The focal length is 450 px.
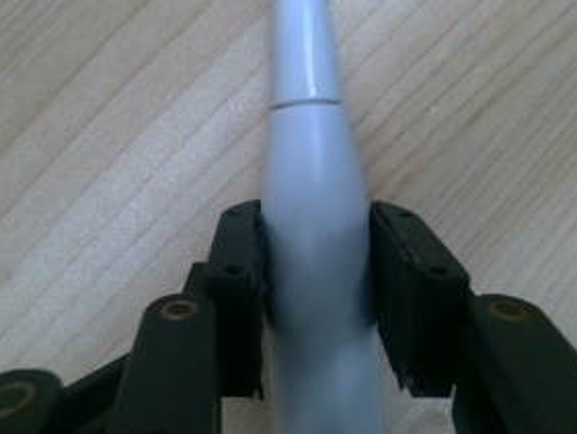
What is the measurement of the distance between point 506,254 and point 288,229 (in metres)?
0.062

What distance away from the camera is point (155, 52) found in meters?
0.107

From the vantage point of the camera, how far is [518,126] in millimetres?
112

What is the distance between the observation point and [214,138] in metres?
0.109

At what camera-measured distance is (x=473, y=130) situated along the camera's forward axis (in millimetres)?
112

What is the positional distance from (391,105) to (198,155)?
0.049 metres

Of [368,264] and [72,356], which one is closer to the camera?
[368,264]

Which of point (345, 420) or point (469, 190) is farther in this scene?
point (469, 190)

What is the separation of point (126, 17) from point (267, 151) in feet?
0.171

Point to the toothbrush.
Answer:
(313, 235)

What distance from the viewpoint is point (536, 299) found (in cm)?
11.5

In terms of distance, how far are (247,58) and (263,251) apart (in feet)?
0.163

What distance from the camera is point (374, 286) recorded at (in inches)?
3.57

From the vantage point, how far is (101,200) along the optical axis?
0.109 m

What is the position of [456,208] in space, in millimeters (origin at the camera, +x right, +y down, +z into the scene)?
(42, -2, 113)

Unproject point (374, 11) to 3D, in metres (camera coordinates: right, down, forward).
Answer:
(0.021, -0.050, 0.109)

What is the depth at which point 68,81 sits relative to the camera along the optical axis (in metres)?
0.107
